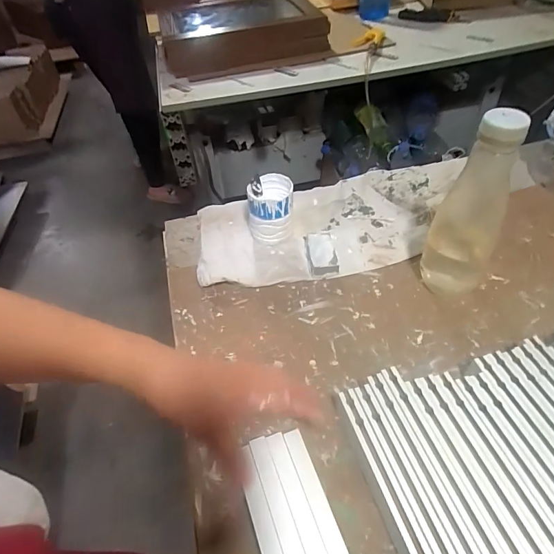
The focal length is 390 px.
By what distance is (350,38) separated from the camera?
3.831 ft

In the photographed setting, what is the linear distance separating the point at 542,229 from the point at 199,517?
58.4 centimetres

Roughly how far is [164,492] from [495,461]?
126.0cm

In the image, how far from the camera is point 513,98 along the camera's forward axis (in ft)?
4.66

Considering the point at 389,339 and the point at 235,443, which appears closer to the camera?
the point at 235,443

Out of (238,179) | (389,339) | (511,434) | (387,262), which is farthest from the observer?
(238,179)

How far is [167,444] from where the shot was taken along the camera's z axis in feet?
4.55

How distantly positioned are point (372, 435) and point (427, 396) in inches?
2.60

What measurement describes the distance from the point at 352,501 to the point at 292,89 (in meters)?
1.01

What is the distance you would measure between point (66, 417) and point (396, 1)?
6.228 ft

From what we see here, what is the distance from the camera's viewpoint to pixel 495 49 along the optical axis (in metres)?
1.11

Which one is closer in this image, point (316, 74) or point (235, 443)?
point (235, 443)

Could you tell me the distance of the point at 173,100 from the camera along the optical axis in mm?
1086

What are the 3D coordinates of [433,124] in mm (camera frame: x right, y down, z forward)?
(553, -537, 1377)

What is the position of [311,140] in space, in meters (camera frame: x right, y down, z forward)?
(0.135, -0.540, 1.537)

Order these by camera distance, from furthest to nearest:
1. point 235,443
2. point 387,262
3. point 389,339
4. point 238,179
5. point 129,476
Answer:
point 238,179, point 129,476, point 387,262, point 389,339, point 235,443

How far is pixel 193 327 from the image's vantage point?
1.633 ft

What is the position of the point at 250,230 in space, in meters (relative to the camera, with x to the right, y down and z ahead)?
(-0.042, -0.072, 0.607)

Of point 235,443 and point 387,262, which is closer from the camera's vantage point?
point 235,443

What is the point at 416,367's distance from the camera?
44.3cm

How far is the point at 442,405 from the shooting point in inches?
14.63

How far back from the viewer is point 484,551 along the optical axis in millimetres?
321

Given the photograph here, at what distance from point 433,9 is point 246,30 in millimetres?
658
